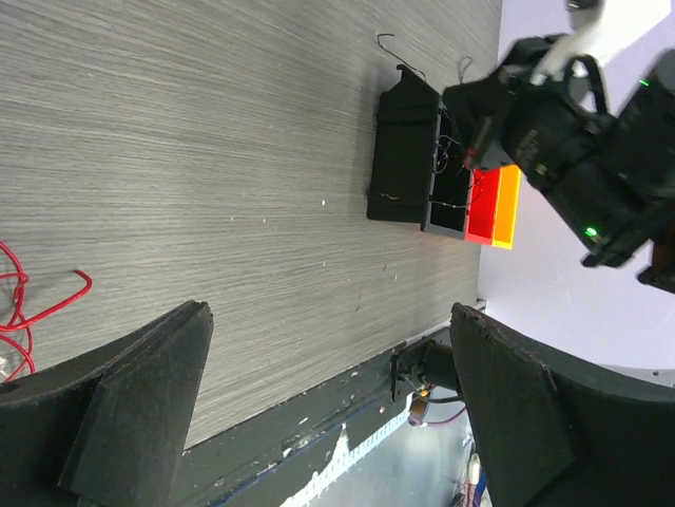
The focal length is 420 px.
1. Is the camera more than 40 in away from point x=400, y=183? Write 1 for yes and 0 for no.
0
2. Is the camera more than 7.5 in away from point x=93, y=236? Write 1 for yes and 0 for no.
1
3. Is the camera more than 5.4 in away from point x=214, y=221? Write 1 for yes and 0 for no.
1
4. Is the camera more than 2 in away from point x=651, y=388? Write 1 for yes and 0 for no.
1
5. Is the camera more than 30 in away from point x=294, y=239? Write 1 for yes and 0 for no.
0
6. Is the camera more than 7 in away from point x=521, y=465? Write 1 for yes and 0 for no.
0
